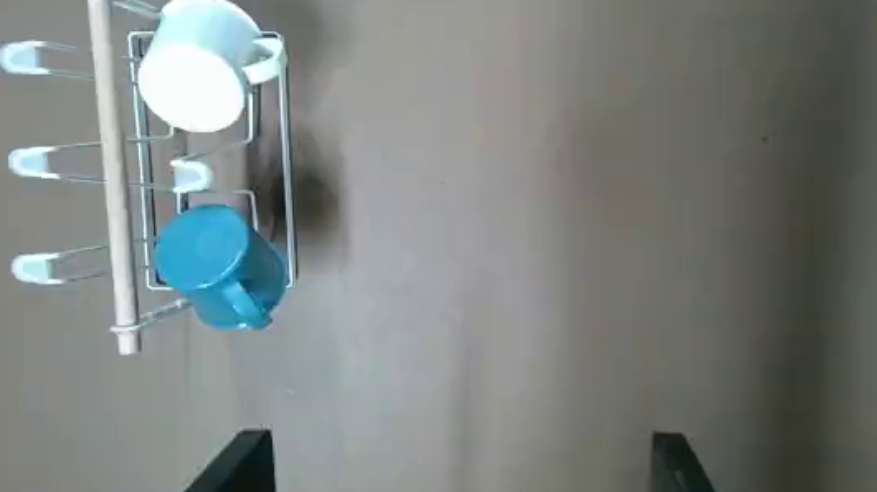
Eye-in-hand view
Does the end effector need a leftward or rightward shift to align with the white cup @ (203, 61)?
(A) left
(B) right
(A) left
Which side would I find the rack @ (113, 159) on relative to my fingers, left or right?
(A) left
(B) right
(A) left
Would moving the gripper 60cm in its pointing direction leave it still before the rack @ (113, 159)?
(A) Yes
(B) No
(B) No
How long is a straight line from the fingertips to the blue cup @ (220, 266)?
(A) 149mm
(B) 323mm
(B) 323mm
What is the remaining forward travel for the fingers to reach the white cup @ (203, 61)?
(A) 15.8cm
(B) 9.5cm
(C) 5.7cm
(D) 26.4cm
(D) 26.4cm
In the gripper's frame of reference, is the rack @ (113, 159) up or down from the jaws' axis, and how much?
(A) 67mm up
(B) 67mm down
(A) 67mm up
